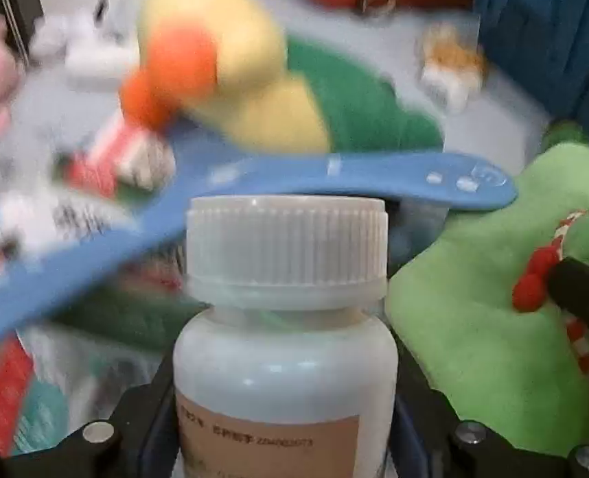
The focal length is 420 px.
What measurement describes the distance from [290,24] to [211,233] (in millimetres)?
488

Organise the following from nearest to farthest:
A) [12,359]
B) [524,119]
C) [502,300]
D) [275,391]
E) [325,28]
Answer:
[275,391], [502,300], [12,359], [524,119], [325,28]

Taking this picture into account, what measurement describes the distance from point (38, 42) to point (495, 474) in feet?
1.873

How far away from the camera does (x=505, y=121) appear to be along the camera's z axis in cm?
37.4

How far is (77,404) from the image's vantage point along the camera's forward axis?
0.198 meters

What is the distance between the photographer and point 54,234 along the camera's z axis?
0.553ft

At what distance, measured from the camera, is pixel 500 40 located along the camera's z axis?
0.383m

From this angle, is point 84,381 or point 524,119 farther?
point 524,119

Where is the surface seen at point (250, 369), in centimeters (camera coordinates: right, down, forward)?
(-0.8, 2.3, 7.2)

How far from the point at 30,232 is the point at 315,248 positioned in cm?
15.6

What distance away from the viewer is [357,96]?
0.222 m

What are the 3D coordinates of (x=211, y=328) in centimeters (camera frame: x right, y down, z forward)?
(-1.7, 1.8, 8.2)

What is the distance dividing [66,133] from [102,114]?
0.040 meters

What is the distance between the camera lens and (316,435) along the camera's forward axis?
0.071m

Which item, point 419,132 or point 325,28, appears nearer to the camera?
point 419,132

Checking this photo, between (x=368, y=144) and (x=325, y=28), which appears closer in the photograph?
(x=368, y=144)

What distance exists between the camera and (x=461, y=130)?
1.188 feet

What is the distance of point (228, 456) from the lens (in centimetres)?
7.3

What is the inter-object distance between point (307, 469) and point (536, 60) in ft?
1.354

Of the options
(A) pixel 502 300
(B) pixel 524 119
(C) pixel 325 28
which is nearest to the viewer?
(A) pixel 502 300

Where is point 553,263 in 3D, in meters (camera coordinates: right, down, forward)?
(0.101, 0.009, 0.142)

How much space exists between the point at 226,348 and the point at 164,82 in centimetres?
15.1

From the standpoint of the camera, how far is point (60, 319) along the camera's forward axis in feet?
0.516
